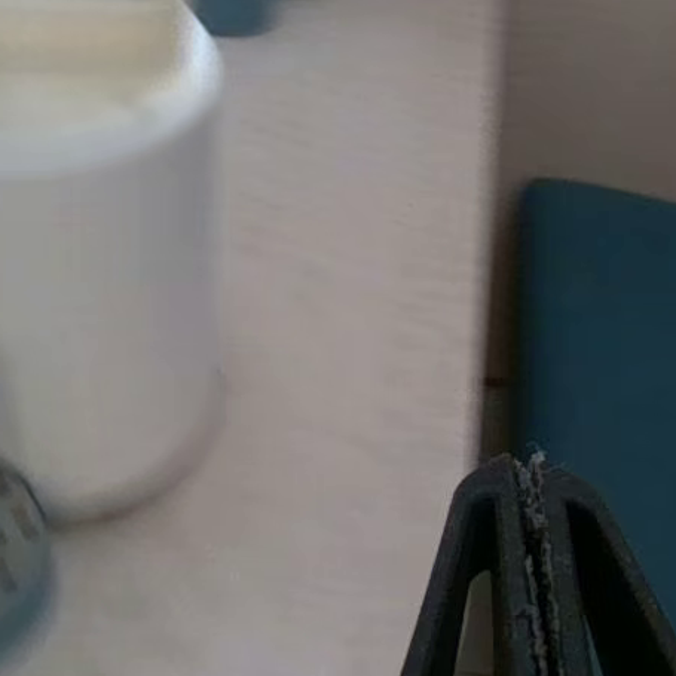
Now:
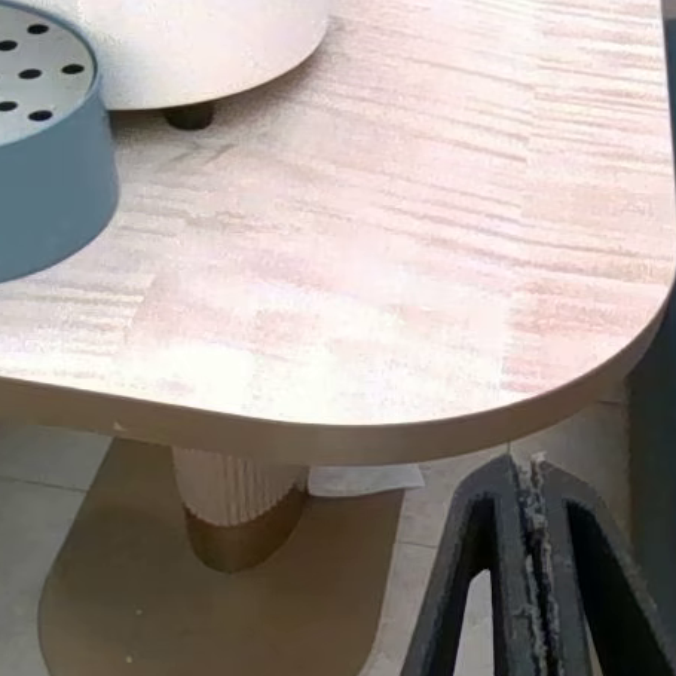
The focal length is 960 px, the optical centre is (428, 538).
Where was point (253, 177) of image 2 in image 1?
[159, 559]
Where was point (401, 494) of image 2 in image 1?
hidden
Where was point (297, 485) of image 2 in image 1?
hidden
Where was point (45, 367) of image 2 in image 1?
out of view
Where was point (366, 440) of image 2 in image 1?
out of view
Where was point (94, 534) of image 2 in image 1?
hidden
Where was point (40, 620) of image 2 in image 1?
out of view
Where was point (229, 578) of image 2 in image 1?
out of view
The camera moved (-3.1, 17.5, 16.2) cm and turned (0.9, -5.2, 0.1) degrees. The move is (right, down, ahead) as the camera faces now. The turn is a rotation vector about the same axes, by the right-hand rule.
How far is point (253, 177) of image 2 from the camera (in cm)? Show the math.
In image 1: (159, 559)
Lens distortion: small
Without the rotation = (159, 559) rotated by (-0.9, 5.2, -0.1) degrees = (251, 574)
Parallax in y = 574 − 177 = 397 px
Pixels from centre = 574 − 538 = 36 px
Depth = (focal length × move down − pixels from centre × move ahead) ÷ parallax = (960 × 17.5 − 36 × 16.2) ÷ 397 = (16800 − 583.2) ÷ 397 = 16216.8 ÷ 397 = 40.8 cm
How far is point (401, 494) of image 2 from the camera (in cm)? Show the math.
In image 1: hidden, so can't triangulate
Depth ≈ 130.7 cm
